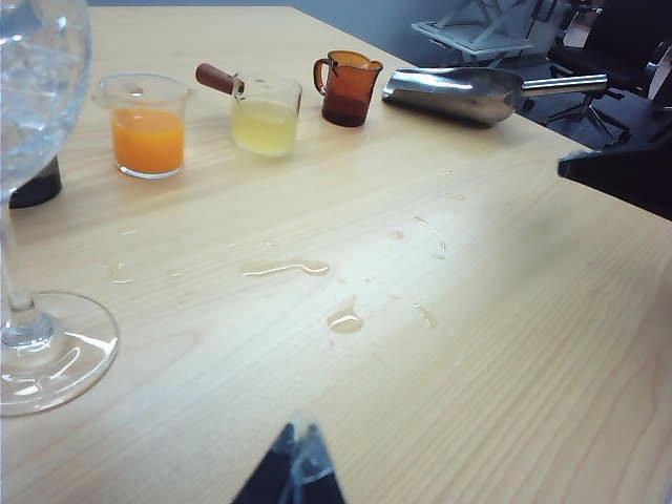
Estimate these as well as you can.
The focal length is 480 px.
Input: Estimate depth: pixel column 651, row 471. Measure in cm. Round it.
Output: I'd estimate 25cm.
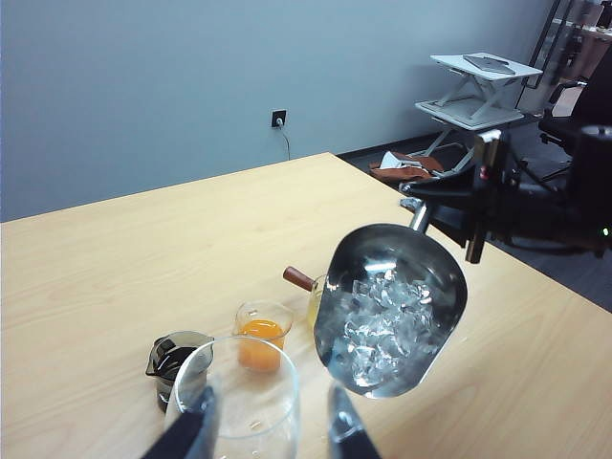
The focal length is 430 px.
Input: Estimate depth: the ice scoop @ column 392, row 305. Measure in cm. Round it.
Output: I'd estimate 38cm.
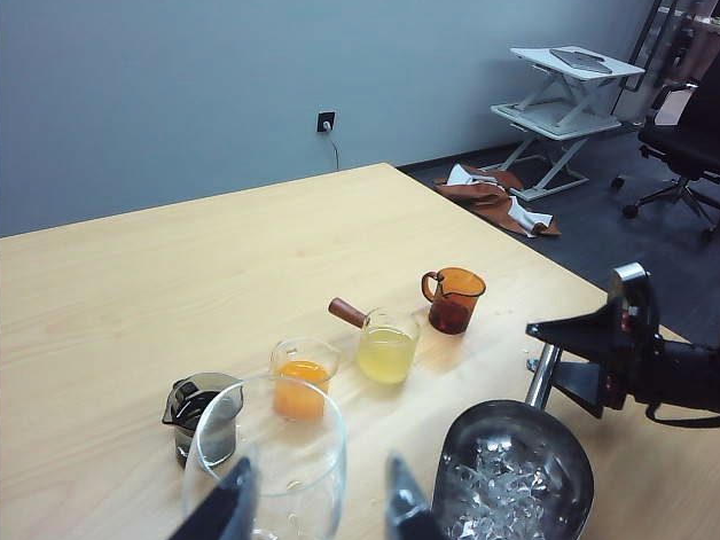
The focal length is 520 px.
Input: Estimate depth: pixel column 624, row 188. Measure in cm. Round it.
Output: I'd estimate 337cm.
